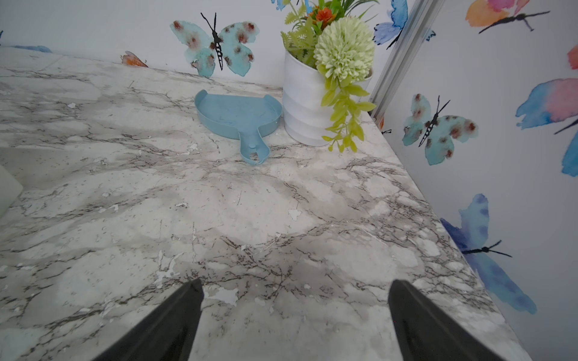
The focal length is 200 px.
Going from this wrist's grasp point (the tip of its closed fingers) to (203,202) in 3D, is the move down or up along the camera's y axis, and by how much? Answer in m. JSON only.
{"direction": "up", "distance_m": 0.026}

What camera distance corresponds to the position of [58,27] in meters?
0.33

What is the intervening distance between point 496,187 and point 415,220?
13.7cm

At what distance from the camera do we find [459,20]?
0.34m

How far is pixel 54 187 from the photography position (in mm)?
201

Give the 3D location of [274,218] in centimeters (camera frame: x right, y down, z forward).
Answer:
(-1.8, 4.2, 23.2)

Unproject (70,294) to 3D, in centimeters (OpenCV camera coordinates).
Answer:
(-16.5, 8.1, 15.2)

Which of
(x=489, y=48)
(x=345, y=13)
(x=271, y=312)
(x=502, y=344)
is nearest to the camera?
(x=271, y=312)

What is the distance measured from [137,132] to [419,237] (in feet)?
1.29

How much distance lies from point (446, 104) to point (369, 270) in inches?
12.80

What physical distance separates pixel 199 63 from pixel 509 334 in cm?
57.1

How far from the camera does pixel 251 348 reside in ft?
0.51

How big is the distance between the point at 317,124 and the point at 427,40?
0.982ft

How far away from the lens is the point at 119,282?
0.16m

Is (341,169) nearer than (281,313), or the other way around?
(281,313)

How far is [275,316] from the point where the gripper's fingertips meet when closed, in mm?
96

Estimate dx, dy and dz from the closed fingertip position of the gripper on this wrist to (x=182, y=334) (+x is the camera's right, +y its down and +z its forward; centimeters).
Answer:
(-4.5, 1.0, -1.1)

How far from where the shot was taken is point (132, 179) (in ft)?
0.74

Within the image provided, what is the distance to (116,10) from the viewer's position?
33.0cm

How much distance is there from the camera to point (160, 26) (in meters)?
0.35

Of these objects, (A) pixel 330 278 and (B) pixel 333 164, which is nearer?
(A) pixel 330 278

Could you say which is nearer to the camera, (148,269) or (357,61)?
(148,269)

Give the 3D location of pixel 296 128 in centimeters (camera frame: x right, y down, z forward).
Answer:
(1.0, -7.3, 31.2)

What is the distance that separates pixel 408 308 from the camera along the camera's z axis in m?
0.08

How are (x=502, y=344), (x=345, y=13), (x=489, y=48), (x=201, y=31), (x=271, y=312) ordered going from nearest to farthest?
(x=271, y=312)
(x=502, y=344)
(x=345, y=13)
(x=489, y=48)
(x=201, y=31)

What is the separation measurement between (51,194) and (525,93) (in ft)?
1.85

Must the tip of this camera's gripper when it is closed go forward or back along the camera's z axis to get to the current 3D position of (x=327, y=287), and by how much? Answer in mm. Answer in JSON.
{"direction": "forward", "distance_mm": 100}
